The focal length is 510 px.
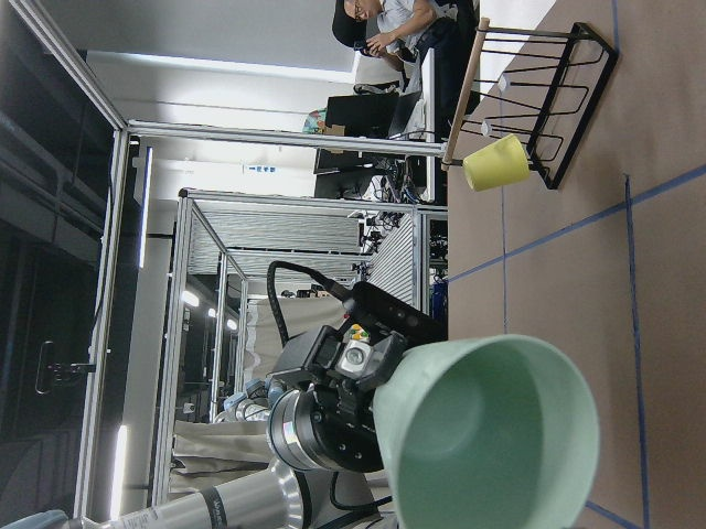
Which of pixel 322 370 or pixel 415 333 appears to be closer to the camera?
pixel 322 370

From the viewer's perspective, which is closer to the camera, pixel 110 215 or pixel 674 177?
pixel 674 177

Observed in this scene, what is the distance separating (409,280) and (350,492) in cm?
158.0

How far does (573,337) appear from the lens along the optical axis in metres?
0.77

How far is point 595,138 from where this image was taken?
2.413 feet

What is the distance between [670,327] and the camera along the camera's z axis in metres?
0.57

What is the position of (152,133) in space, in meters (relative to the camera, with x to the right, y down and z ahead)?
(-0.553, -0.354, 1.399)

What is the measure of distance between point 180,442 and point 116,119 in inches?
45.42

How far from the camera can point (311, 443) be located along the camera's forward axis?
40.4 centimetres

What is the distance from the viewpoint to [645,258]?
2.015 ft

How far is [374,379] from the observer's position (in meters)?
0.27

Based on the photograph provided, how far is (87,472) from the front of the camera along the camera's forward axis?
127.1cm

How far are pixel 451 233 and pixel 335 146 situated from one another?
1.322ft

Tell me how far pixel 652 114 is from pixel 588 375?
0.36 meters

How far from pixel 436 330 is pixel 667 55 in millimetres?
454

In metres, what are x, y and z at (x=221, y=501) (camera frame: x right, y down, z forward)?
(-0.140, 0.251, 0.534)

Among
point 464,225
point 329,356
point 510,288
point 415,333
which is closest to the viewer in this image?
point 329,356

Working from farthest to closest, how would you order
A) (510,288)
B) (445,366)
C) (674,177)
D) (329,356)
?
(510,288)
(674,177)
(329,356)
(445,366)

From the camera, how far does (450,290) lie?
1.42m

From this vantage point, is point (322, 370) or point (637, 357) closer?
point (322, 370)

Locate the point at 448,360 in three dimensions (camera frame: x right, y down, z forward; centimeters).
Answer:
(4.1, 4.3, 22.2)

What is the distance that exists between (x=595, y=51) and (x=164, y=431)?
175.5cm

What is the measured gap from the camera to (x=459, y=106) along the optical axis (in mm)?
795
